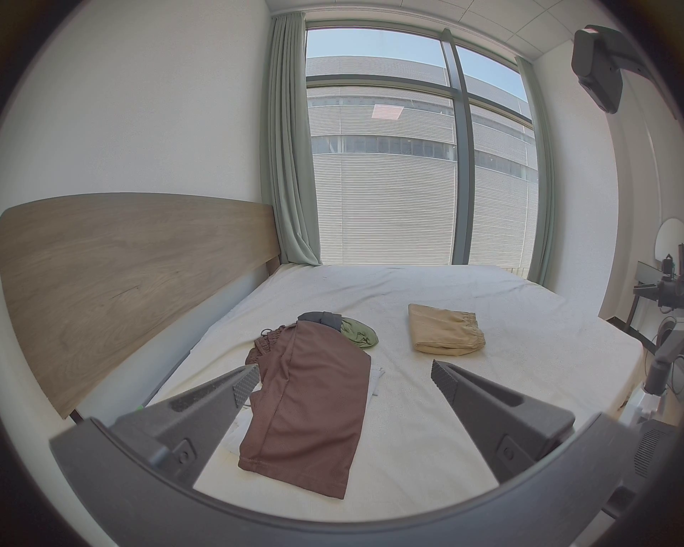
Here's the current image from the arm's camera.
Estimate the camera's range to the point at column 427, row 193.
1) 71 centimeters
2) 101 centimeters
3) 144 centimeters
3
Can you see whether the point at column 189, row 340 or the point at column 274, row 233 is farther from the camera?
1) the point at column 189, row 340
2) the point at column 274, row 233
2
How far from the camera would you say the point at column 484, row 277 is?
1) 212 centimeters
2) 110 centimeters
2
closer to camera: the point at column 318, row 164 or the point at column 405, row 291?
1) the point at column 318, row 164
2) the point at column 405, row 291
2
